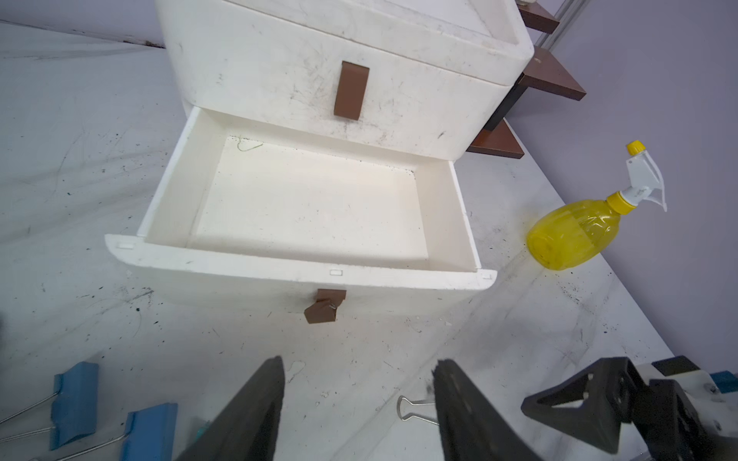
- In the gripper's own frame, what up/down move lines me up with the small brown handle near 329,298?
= down 4.2 cm
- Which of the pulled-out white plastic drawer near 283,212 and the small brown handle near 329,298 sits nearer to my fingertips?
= small brown handle
